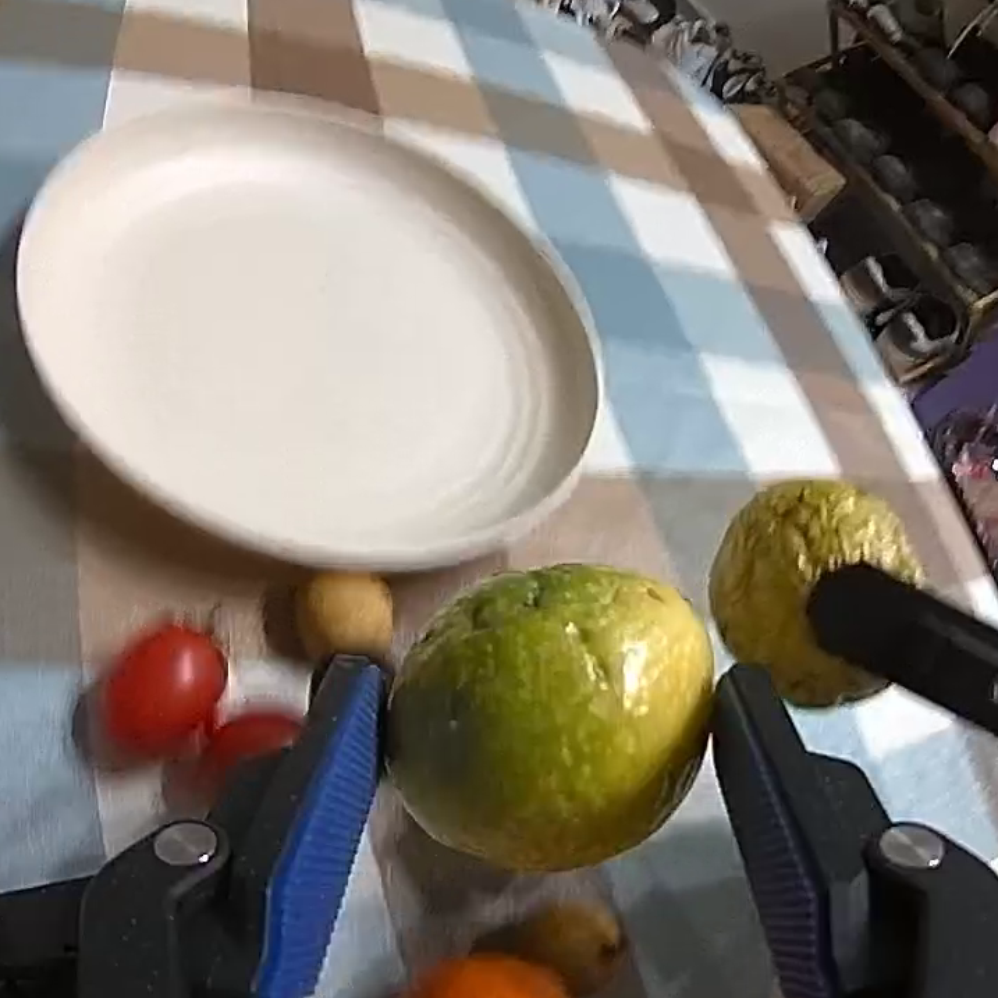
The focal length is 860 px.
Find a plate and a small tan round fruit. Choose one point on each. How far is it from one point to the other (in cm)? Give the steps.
Plate: pixel (273, 311), depth ≈ 27.6 cm
Small tan round fruit: pixel (343, 613), depth ≈ 20.7 cm
Gap in the image plane ≈ 9.7 cm
Depth gap = 27.6 - 20.7 = 6.9 cm
Straight-line distance = √(gap in the image plane² + depth gap²) = √(9.7² + 6.9²) = 11.9 cm
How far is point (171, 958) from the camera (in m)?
0.06
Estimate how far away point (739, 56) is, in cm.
182.9
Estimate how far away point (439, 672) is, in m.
0.12
